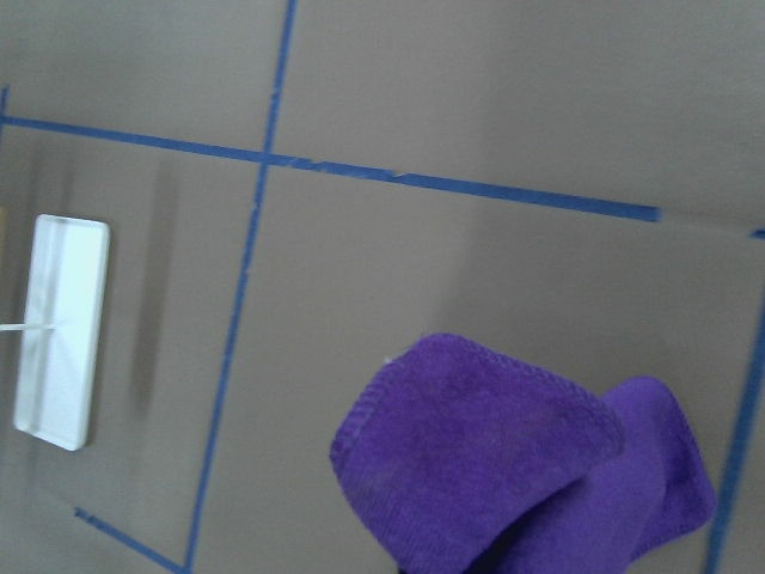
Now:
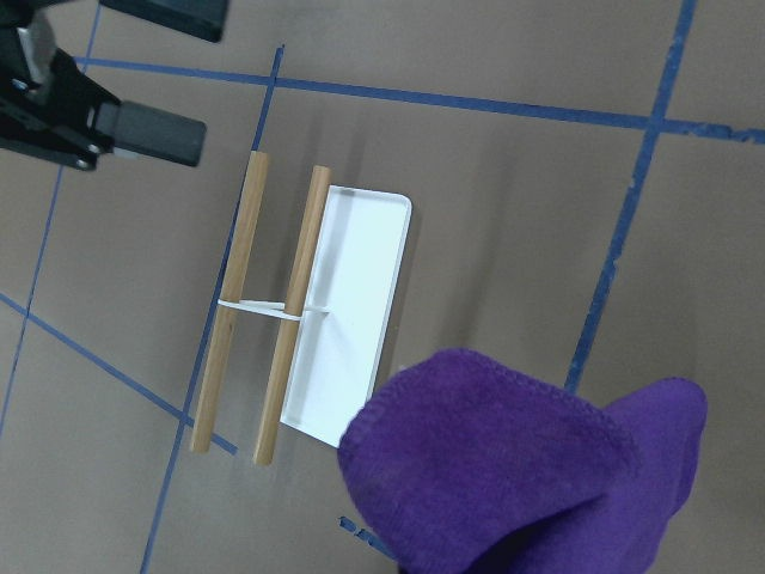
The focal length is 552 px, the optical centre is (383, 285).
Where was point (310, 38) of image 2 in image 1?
[28, 81]
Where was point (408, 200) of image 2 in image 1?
[106, 226]
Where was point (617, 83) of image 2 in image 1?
[241, 123]
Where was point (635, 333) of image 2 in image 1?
[261, 328]
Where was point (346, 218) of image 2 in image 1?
[62, 243]
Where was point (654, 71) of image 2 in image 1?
[263, 114]
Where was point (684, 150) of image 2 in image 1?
[284, 178]
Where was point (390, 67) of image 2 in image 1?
[88, 108]
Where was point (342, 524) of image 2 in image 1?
[77, 514]
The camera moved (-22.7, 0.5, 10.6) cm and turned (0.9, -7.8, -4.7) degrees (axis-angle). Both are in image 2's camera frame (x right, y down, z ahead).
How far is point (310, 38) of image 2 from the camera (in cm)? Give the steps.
In image 1: (28, 81)
Lens distortion: small
Corrected for the turn = (28, 81) rotated by (-0.9, 7.8, 4.7) degrees = (143, 81)
Shift in x = 143 - 310 = -167 px
Pixels from centre = 143 - 383 = -240 px
Depth = (focal length · move right - pixels from centre · move ahead) / shift = (552 · (-22.7) - (-240) · 10.6) / (-167) = (-12530.4 - (-2544)) / (-167) = -9986.4 / (-167) = 59.8 cm
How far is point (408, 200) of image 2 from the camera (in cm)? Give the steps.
In image 1: (106, 226)
Lens distortion: small
Corrected for the turn = (106, 226) rotated by (-0.9, 7.8, 4.7) degrees = (200, 220)
Shift in x = 200 - 408 = -208 px
Pixels from centre = 200 - 383 = -183 px
Depth = (focal length · move right - pixels from centre · move ahead) / shift = (552 · (-22.7) - (-183) · 10.6) / (-208) = (-12530.4 - (-1939.8)) / (-208) = -10590.6 / (-208) = 50.9 cm
